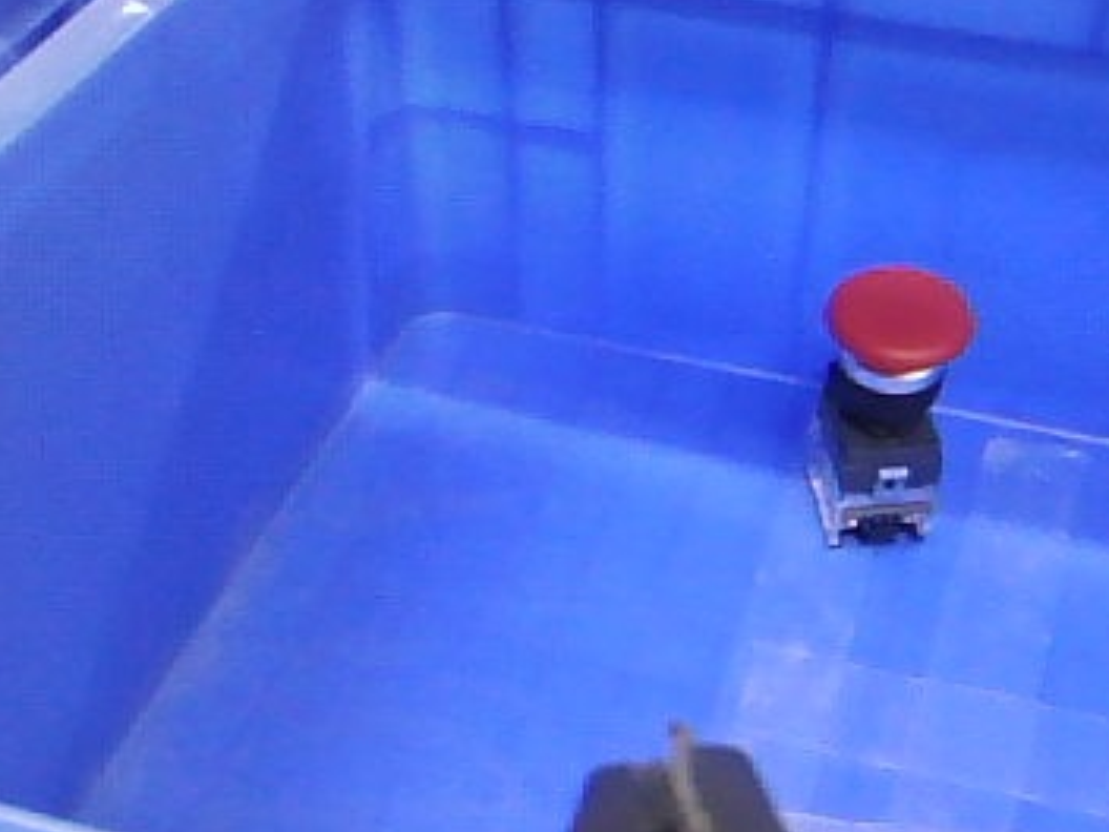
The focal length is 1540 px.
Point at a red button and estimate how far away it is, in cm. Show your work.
Location: (899, 319)
Edges: (831, 328), (971, 310)
Apparent span = √((971 - 831)² + (328 - 310)²) = 141 px
Real span ≈ 3.5 cm
Distance = focal length × real span / apparent span = 1540 × 3.5 / 141 = 38.2 cm
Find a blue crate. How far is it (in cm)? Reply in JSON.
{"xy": [256, 468], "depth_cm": 40.9}
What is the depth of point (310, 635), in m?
0.394
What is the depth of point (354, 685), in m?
0.383
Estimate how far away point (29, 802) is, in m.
0.337
